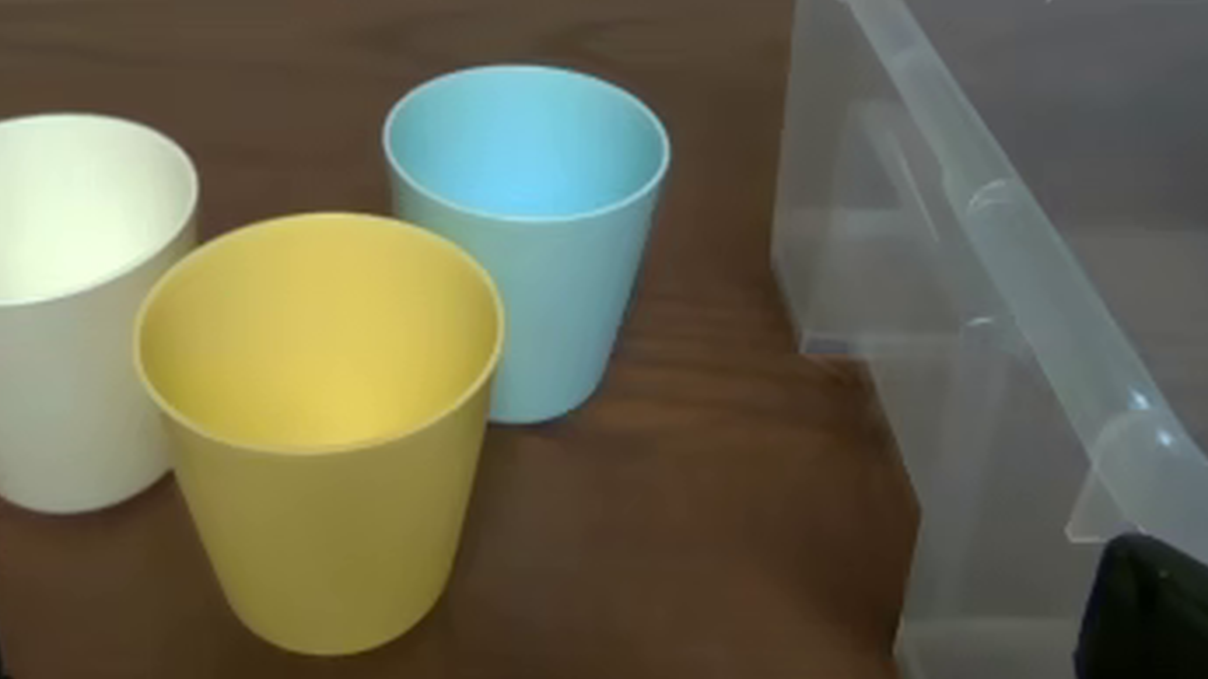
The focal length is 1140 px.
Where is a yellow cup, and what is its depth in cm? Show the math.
Pixel: (320, 327)
Edge pixels: (279, 220), (417, 621)
Span in pixels = √((417 - 279)² + (621 - 220)²) = 424 px
Real span ≈ 10.1 cm
Distance = focal length × real span / span in pixels = 1140 × 10.1 / 424 = 27.2 cm
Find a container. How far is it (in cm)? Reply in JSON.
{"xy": [1129, 54], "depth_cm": 37.5}
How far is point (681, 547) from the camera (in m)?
0.30
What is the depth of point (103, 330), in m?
0.26
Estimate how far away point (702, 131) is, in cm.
47.3
